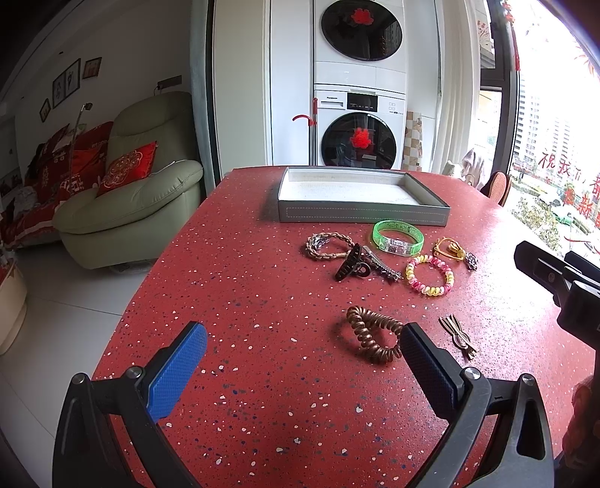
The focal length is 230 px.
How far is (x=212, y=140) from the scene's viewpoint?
3.443ft

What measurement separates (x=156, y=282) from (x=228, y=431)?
0.648 ft

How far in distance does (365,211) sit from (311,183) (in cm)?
20.9

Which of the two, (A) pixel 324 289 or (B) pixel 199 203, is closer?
(A) pixel 324 289

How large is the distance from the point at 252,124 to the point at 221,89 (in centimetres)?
26.0

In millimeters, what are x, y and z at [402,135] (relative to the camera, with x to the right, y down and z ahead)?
(654, -793, 1269)

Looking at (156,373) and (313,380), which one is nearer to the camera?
(156,373)

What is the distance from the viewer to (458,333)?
175 mm

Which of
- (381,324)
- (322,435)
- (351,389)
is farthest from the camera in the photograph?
(381,324)

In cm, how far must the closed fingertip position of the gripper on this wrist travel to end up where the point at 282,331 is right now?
7.2

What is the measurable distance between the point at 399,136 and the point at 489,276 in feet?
4.48

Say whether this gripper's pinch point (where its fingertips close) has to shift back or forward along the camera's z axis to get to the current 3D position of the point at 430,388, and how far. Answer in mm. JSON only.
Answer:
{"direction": "back", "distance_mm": 59}

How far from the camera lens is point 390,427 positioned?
11.9cm

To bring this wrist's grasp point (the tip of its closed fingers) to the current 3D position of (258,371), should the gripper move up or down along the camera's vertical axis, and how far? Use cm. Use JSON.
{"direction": "down", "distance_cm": 5.4}

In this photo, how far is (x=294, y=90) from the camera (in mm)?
1140

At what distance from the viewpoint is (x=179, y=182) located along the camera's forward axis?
85.5 centimetres

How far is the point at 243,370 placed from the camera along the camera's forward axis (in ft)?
0.53

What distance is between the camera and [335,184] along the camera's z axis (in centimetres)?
49.8

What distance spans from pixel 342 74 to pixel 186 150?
1064 millimetres

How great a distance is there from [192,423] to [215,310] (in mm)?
115

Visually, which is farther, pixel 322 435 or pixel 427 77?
pixel 427 77

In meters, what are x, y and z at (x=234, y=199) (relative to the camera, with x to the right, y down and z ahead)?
(-0.137, -0.115, 0.446)

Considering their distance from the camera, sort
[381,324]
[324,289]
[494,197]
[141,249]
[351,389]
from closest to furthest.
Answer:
[351,389], [381,324], [324,289], [494,197], [141,249]

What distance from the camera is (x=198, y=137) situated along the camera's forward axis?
1.03 meters

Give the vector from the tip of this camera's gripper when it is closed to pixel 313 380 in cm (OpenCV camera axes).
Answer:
(0.8, 5.7, 2.5)

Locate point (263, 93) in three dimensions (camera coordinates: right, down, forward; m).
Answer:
(-0.187, -0.786, 0.906)

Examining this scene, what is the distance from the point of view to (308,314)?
209mm
